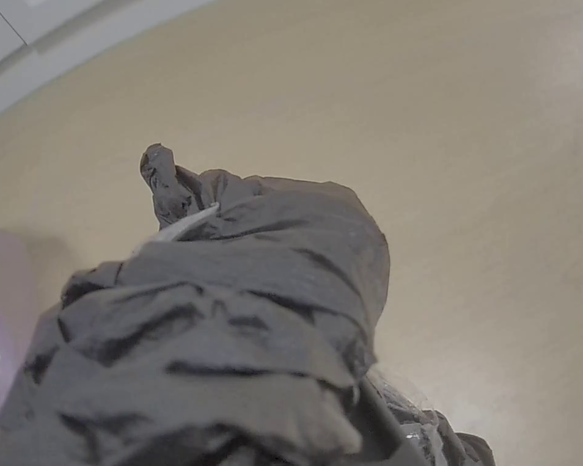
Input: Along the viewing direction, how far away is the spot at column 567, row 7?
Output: It's 279 mm away.
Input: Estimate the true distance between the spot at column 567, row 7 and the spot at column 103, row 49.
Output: Just about 721 mm.
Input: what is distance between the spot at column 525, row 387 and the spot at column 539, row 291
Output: Close to 70 mm.
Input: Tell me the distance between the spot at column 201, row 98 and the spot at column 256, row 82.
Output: They're about 67 mm apart.
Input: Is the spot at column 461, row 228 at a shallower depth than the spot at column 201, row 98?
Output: Yes
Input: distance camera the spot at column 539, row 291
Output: Depth: 202 mm.
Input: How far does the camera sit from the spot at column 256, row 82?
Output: That's 324 mm.
